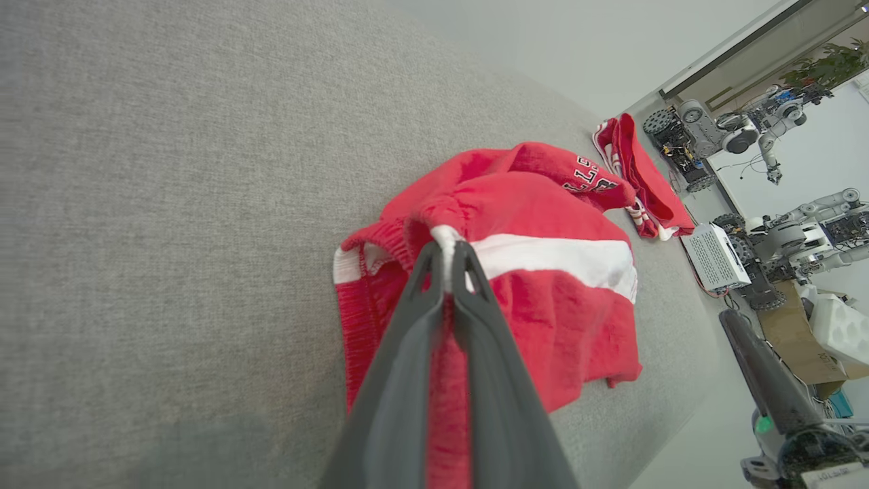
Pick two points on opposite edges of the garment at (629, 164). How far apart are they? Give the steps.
Real span ≈ 18.9 cm
Endpoints: (605, 121), (671, 236)
Span in pixels = √((671 - 605)² + (236 - 121)²) = 133 px
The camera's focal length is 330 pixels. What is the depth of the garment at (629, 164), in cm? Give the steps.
Distance = focal length × real span / span in pixels = 330 × 18.9 / 133 = 46.9 cm
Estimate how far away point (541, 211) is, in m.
0.166
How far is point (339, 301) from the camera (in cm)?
15.8
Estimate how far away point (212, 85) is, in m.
0.166
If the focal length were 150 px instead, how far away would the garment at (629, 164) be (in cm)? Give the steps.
Distance = focal length × real span / span in pixels = 150 × 18.9 / 133 = 21.3 cm
